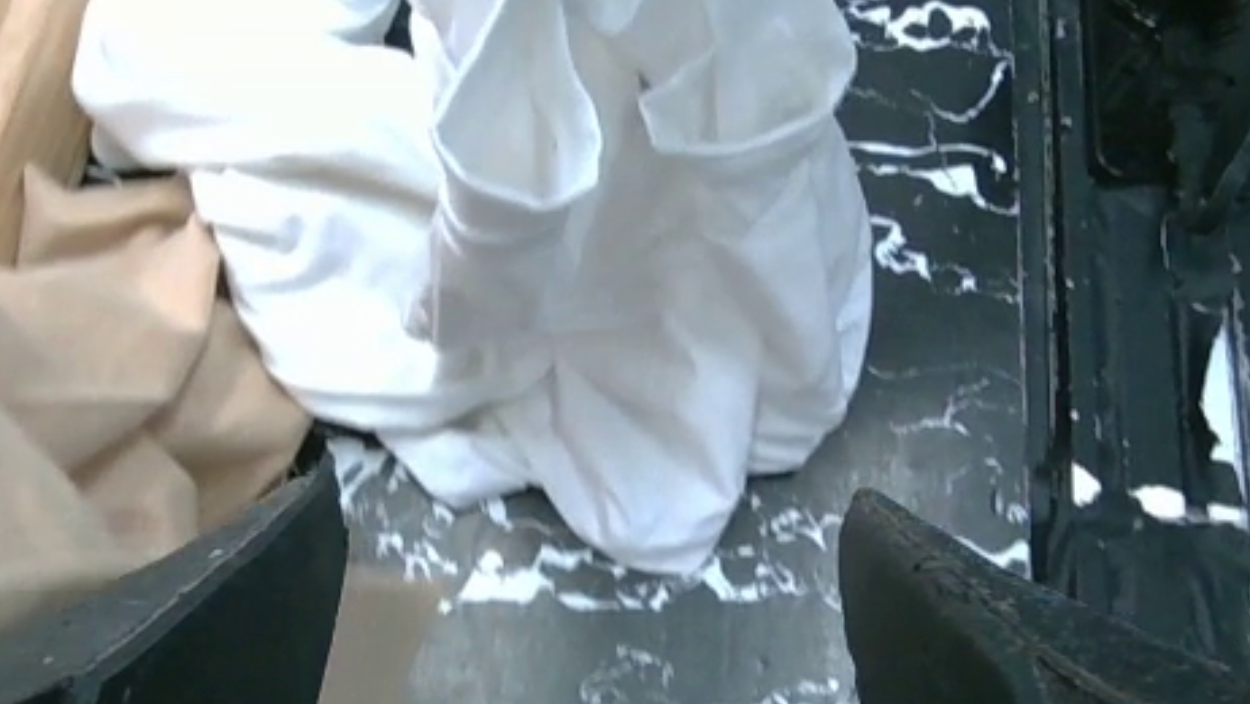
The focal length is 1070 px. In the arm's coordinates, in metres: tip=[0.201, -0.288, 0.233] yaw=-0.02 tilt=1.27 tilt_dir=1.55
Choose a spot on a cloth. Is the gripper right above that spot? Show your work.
Cloth: pixel (572, 90)
Going straight down, the gripper lands at: (584, 696)
Error right in the picture ≈ -0.004 m
Error up in the picture ≈ 0.085 m
Picture right, in the arm's axes = (cos(yaw), sin(yaw)) = (cos(-0.02), sin(-0.02)) = (1.000, -0.020)
Picture up, in the arm's axes = (-sin(yaw), cos(yaw)) = (0.020, 1.000)
Move = error right × picture right + error up × picture up = -0.004 × (1.000, -0.020) + 0.085 × (0.020, 1.000) = (-0.002, 0.085) m
Target = tip + move = (0.201, -0.288) + (-0.002, 0.085) = (0.199, -0.203) m
Length of the move = √((-0.002)² + 0.085²) = 0.085 m
Lined up (within 0.02 m)? 0.085 ≥ 0.02, so no
